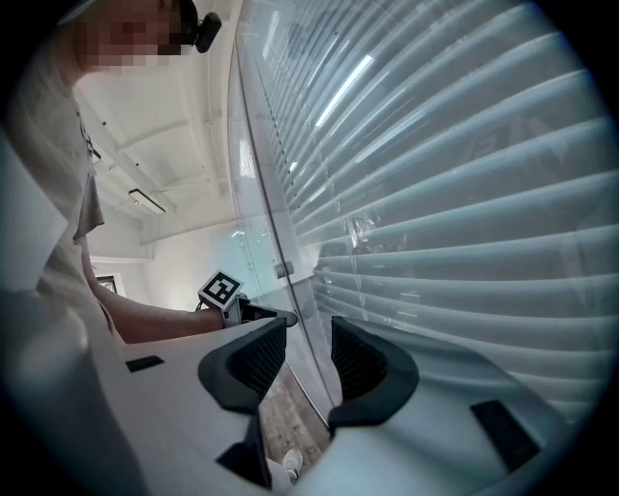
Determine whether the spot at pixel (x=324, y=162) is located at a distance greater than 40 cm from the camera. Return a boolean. False
